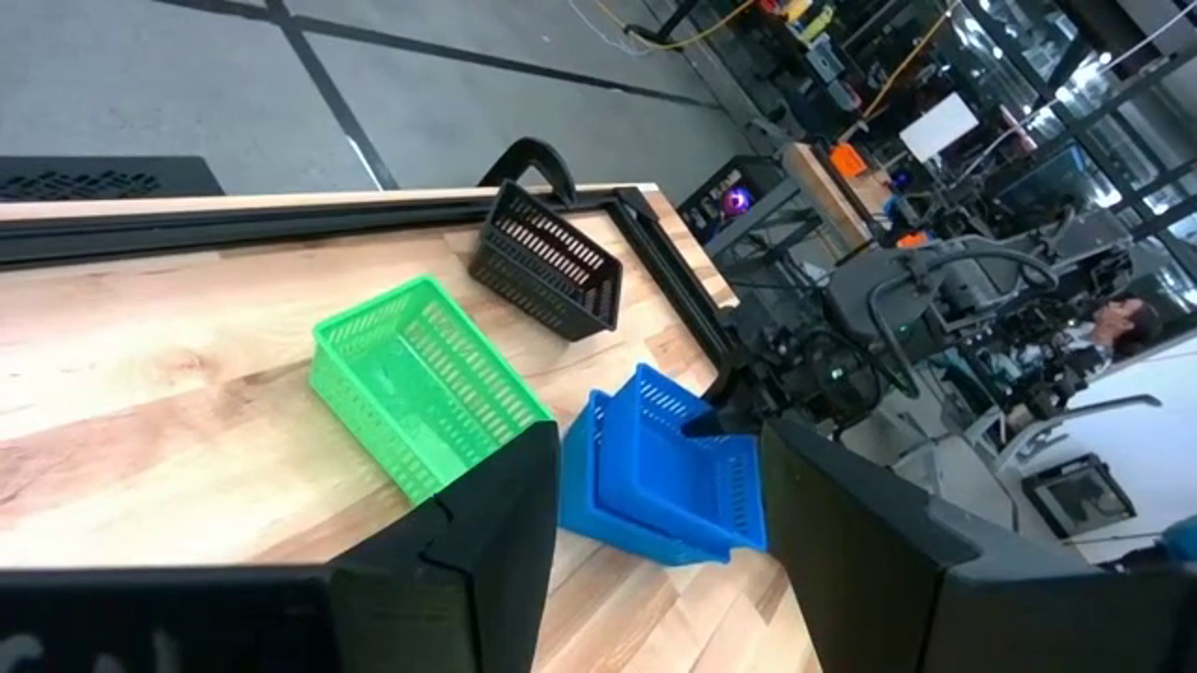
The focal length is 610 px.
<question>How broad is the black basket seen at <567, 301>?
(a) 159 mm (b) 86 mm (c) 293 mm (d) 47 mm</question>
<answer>a</answer>
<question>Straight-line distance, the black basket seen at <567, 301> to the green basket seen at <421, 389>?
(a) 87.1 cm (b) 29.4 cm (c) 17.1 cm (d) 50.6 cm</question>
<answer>c</answer>
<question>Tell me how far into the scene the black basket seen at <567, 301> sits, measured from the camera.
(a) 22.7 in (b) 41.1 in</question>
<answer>a</answer>
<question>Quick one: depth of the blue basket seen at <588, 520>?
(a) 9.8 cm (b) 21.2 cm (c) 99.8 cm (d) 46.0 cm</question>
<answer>d</answer>
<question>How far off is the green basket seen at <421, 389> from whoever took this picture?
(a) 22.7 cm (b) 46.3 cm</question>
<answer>b</answer>
